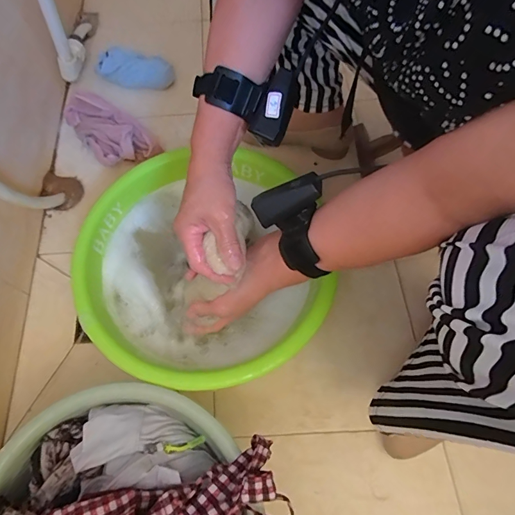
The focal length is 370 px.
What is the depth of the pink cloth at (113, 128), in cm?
69.7
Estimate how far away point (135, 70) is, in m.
0.727
